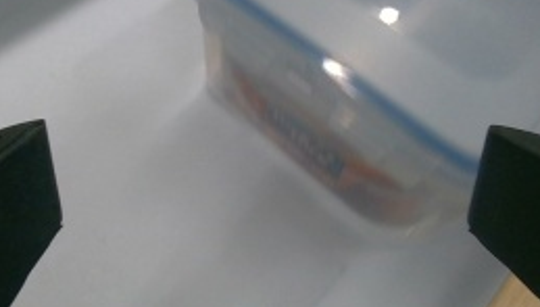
Where along the depth axis is the point at (57, 24), counting from the camera (m)? 0.209
What depth would a depth sensor at the camera report for the point at (507, 180) (m)? 0.089
Need depth of the point at (234, 226) from the camera. [m] 0.170
